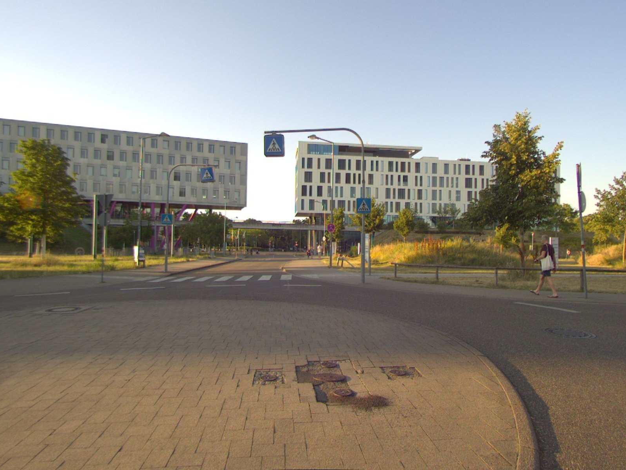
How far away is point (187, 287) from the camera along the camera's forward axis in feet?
43.5

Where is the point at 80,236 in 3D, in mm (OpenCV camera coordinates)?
(-42545, 305, 71231)

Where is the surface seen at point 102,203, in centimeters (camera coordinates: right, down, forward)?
(-911, -131, 1682)

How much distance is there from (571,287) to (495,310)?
615cm

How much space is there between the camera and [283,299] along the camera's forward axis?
10374mm

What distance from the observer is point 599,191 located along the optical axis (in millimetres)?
28742

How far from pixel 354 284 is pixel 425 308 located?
482cm

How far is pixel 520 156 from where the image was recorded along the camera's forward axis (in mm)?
15192

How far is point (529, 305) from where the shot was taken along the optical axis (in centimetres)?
904

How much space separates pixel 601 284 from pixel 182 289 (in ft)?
48.0

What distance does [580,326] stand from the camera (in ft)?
22.4

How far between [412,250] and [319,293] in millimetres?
18350

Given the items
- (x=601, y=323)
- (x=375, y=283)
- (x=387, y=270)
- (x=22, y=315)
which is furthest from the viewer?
(x=387, y=270)

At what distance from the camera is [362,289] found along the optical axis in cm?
1226

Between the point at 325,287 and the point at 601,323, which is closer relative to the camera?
the point at 601,323

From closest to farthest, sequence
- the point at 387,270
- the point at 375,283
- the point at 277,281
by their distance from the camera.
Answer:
the point at 375,283
the point at 277,281
the point at 387,270

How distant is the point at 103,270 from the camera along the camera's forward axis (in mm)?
20473

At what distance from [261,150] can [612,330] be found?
1263cm

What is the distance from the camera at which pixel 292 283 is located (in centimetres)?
1438

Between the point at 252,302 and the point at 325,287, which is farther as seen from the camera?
the point at 325,287

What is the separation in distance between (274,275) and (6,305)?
10.4 m

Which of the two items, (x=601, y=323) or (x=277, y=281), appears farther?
(x=277, y=281)

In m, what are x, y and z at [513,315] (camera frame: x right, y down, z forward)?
(4.07, 1.58, 7.75)
